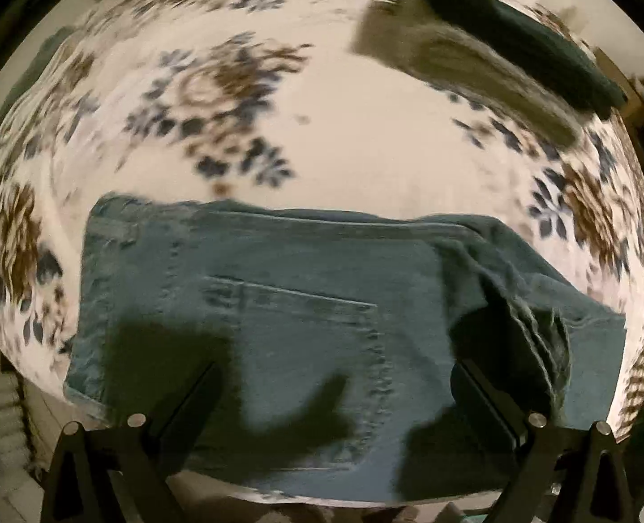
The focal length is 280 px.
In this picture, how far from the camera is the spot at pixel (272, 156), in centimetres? It's roughly 18.1 cm from the lens.
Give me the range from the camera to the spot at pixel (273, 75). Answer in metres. 0.201 m or so.
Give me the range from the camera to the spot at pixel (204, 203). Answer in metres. The camera is 0.172 m from the spot at pixel (204, 203).
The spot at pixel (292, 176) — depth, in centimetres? It's 18.0 cm away.
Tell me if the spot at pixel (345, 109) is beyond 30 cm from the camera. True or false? False.
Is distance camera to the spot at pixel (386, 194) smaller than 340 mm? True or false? True.
